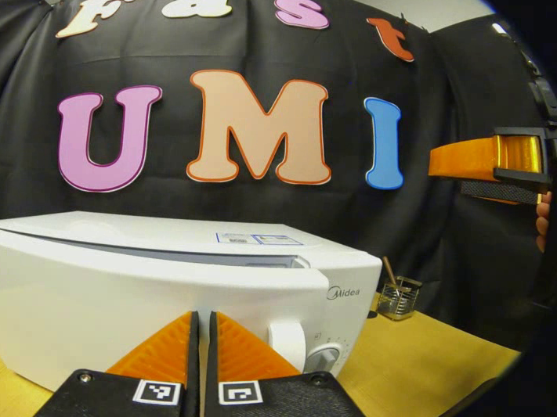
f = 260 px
Is the microwave oven at 145,293 less than 3 in from the camera? Don't guess: give unknown if it isn't shown.

no

Is the surface at 266,128 at less than 30 in from the camera?

yes

Say the depth of the surface at 278,370. Roughly is fine.

3 in from the camera.

